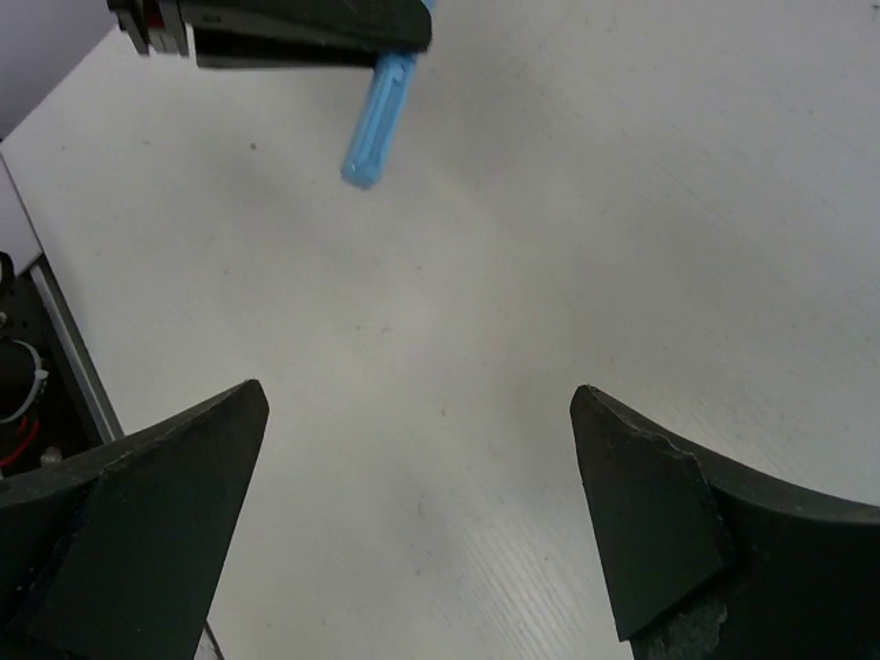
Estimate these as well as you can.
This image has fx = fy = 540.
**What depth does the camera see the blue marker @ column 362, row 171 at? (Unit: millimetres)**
Approximately 194 millimetres.

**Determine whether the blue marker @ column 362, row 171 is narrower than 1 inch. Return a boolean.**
True

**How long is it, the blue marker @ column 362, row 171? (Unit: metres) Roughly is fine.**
Approximately 0.05 metres.

